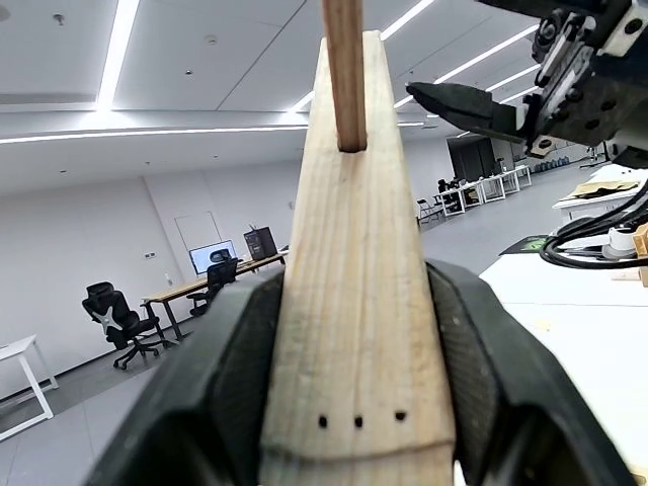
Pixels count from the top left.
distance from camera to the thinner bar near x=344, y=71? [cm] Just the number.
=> 9.2
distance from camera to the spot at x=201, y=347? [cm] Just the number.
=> 6.3
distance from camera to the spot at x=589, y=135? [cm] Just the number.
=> 17.5
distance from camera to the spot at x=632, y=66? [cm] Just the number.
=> 14.4
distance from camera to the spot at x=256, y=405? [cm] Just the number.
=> 7.0
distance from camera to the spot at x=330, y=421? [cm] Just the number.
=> 6.9
